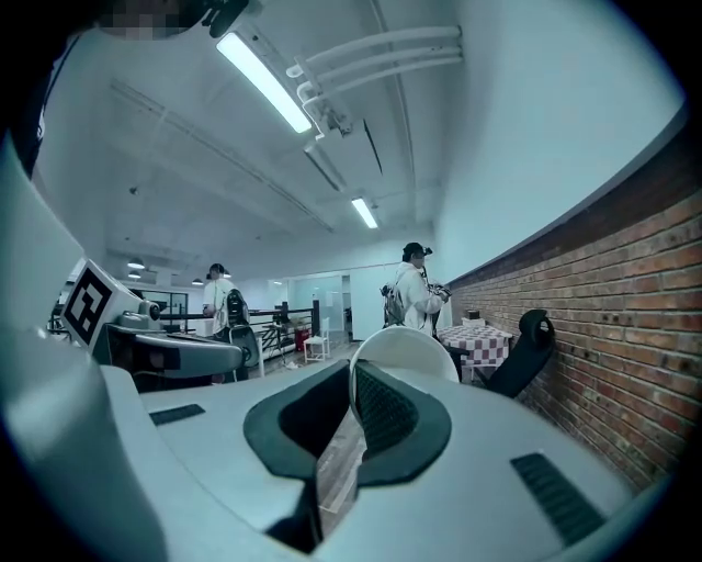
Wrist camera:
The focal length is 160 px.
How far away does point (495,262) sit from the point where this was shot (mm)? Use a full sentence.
Relative to the camera, point (495,262) sits at a depth of 1363 millimetres.

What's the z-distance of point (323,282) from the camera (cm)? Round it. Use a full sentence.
The z-distance from the camera to point (323,282) is 523 centimetres.

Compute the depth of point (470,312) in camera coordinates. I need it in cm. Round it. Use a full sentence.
Measured from the camera, point (470,312) is 168 centimetres away.

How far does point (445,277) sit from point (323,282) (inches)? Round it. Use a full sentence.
The straight-line distance between point (323,282) and point (445,277) is 139 inches.

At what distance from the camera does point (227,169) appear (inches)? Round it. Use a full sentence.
The camera sees point (227,169) at a depth of 83 inches.

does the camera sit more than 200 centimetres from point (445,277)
yes

